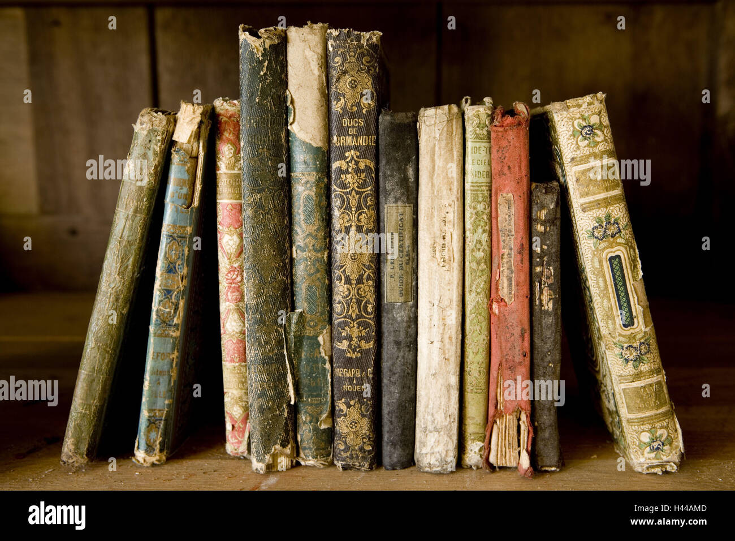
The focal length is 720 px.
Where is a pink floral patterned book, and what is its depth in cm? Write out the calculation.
Pixel: (232, 274)
Edge pixels: (225, 98), (237, 454)
Size in pixels = √((237 − 225)² + (454 − 98)²) = 356 px
Real size ≈ 17.8 cm
Distance = focal length × real size / size in pixels = 720 × 17.8 / 356 = 36.0 cm
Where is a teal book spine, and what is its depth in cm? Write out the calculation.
Pixel: (311, 241)
Edge pixels: (304, 28), (319, 466)
Size in pixels = √((319 − 304)² + (466 − 28)²) = 438 px
Real size ≈ 21.2 cm
Distance = focal length × real size / size in pixels = 720 × 21.2 / 438 = 34.8 cm
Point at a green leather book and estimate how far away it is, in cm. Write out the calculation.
Pixel: (265, 247)
Edge pixels: (262, 29), (272, 467)
Size in pixels = √((272 − 262)² + (467 − 29)²) = 438 px
Real size ≈ 21.1 cm
Distance = focal length × real size / size in pixels = 720 × 21.1 / 438 = 34.7 cm
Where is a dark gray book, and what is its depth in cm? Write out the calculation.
Pixel: (398, 282)
Edge pixels: (398, 114), (398, 467)
Size in pixels = 467 − 114 = 353 px
Real size ≈ 17.0 cm
Distance = focal length × real size / size in pixels = 720 × 17.0 / 353 = 34.7 cm
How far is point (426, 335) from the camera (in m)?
0.349
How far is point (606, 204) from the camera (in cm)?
34.0
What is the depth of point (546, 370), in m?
0.348
